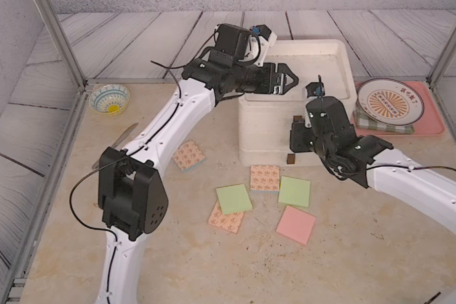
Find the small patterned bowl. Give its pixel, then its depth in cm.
(110, 99), 117.4 cm
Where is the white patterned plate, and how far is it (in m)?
(395, 102), 1.161 m
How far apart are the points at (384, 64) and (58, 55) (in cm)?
104.4
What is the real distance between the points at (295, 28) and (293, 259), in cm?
65.1
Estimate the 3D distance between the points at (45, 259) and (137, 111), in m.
0.47
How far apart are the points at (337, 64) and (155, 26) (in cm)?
54.5
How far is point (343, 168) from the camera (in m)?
0.62
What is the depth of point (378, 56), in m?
1.22
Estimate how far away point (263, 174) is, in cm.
100.1
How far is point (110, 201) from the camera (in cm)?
57.3
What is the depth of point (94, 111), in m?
1.11
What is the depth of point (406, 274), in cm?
84.2
